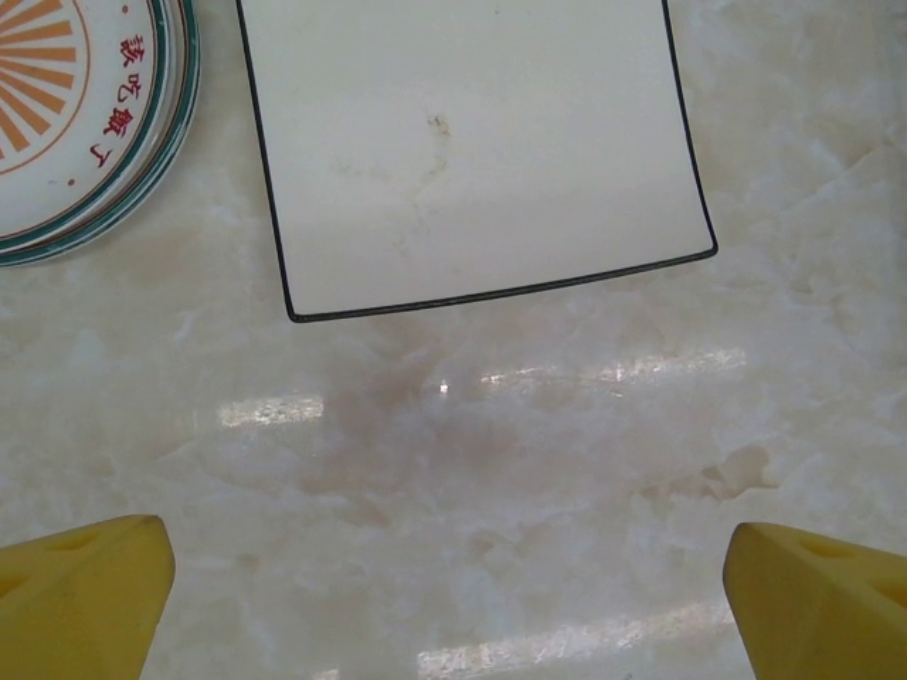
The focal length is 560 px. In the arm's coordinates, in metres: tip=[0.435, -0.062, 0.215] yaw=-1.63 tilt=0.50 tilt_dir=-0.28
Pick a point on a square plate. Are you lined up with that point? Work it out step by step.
Square plate: at (464, 152)
Going straight down, the gripper lands at: (403, 423)
Gap right in the picture ≈ 0.031 m
Gap up in the picture ≈ 0.143 m
Picture right, in the arm's axes = (cos(yaw), sin(yaw)) = (cos(-1.63), sin(-1.63)) = (-0.059, -0.998)
Picture up, in the arm's axes = (-sin(yaw), cos(yaw)) = (0.998, -0.059)
Move = gap right × picture right + gap up × picture up = 0.031 × (-0.059, -0.998) + 0.143 × (0.998, -0.059) = (0.141, -0.039) m
Goal = tip + move = (0.435, -0.062) + (0.141, -0.039) = (0.576, -0.101) m
Length of the move = √(0.141² + (-0.039)²) = 0.146 m
Lined up (within 0.02 m)? 0.146 ≥ 0.02, so no
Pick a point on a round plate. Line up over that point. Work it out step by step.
Round plate: at (82, 63)
Going straight down, the gripper lands at: (403, 423)
Gap right in the picture ≈ -0.147 m
Gap up in the picture ≈ 0.167 m
Picture right, in the arm's axes = (cos(yaw), sin(yaw)) = (cos(-1.63), sin(-1.63)) = (-0.059, -0.998)
Picture up, in the arm's axes = (-sin(yaw), cos(yaw)) = (0.998, -0.059)
Move = gap right × picture right + gap up × picture up = -0.147 × (-0.059, -0.998) + 0.167 × (0.998, -0.059) = (0.175, 0.137) m
Goal = tip + move = (0.435, -0.062) + (0.175, 0.137) = (0.610, 0.075) m
Length of the move = √(0.175² + 0.137²) = 0.222 m
Already lined up (within 0.02 m)? 0.222 ≥ 0.02, so no
